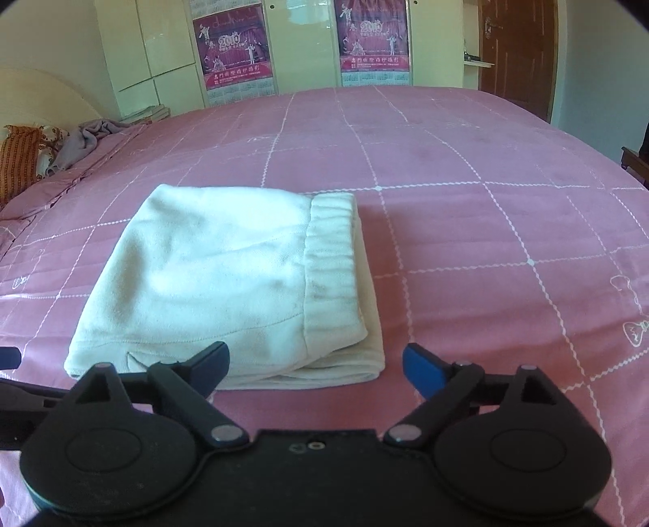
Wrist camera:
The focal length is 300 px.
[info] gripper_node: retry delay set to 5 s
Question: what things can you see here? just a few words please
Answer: bed, folded garment, pillow, posters, cabinets, door, black gripper

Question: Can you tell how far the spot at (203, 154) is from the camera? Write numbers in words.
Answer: Five hundred fifty-nine millimetres

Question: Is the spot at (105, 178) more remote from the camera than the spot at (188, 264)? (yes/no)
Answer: Yes

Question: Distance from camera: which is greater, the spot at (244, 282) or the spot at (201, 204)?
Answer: The spot at (201, 204)

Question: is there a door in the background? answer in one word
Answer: yes

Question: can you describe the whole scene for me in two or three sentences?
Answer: a folded white garment lies on a bed with a pink, white-lined cover, with a black gripper in the foreground. there's a patterned pillow and some grey fabric off to the left. behind the bed are pale glossy cabinets with two posters on them, and a brown door.

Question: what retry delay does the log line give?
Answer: the retry delay is set to 5 s.

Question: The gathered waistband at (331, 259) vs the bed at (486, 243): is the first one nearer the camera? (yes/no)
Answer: Yes

